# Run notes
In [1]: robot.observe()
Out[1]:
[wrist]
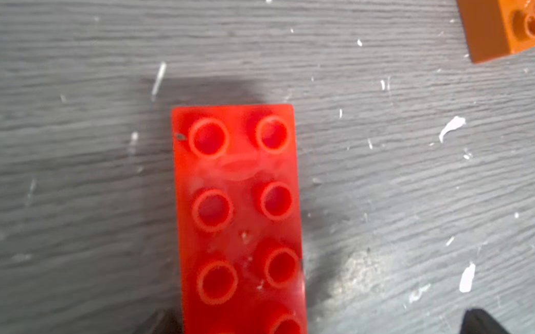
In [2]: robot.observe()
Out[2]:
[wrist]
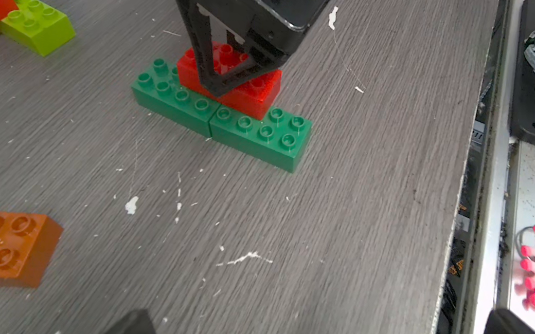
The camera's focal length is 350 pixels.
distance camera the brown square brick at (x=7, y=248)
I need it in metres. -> About 0.196 metres
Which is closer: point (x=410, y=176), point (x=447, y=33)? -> Point (x=410, y=176)
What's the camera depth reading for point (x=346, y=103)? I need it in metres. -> About 0.275 metres
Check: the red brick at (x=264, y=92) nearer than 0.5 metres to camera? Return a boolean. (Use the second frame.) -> True
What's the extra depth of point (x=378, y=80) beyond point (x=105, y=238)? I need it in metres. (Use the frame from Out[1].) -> About 0.024 metres
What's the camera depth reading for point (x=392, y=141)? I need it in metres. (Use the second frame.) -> About 0.256 metres
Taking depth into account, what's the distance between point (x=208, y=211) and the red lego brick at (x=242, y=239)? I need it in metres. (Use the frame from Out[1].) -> About 0.011 metres
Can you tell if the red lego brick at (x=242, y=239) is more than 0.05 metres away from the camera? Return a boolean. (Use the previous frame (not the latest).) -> True
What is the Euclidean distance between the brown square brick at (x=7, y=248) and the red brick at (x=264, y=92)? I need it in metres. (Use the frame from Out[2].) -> About 0.157 metres
